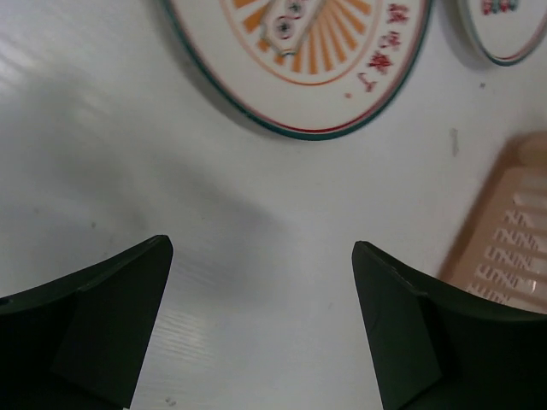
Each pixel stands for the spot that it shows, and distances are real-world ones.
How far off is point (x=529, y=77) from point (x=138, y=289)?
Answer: 48.2 cm
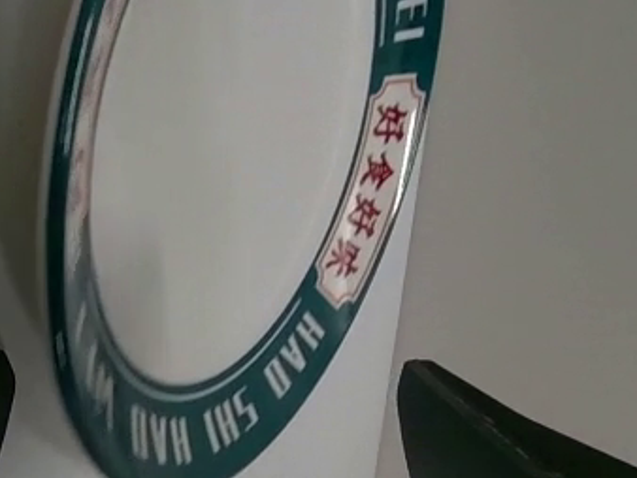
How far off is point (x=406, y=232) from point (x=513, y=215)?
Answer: 5.5 cm
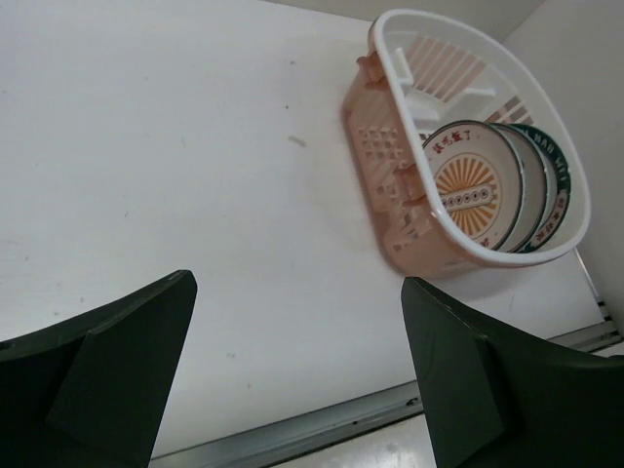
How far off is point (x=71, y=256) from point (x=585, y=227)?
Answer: 65.8 cm
